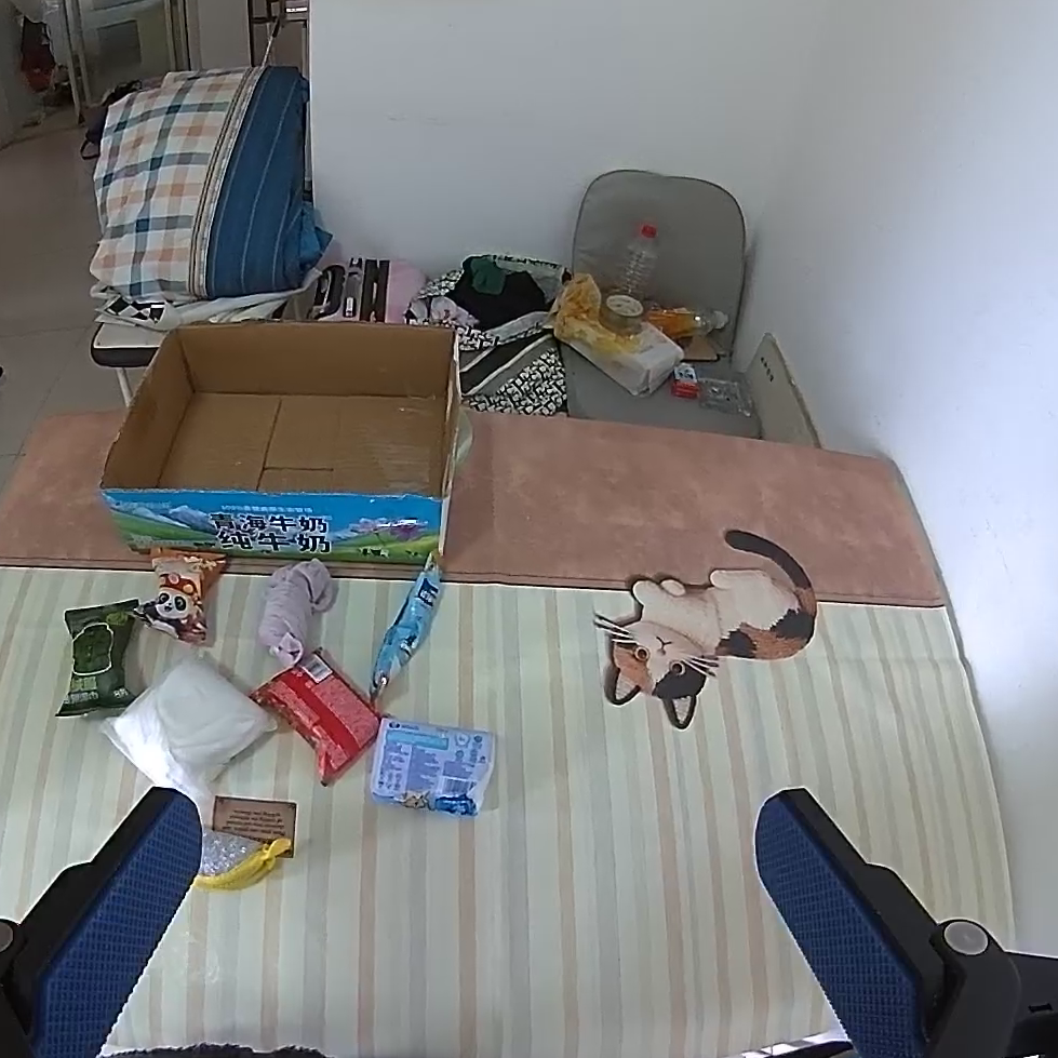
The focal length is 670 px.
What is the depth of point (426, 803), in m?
0.550
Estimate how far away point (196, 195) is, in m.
1.121
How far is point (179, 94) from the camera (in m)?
1.072
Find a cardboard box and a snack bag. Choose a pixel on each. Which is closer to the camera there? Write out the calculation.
Cardboard box: pixel (288, 441), depth ≈ 74.3 cm
Snack bag: pixel (311, 695), depth ≈ 56.7 cm
Compare the depths: 56.7 < 74.3
Answer: snack bag
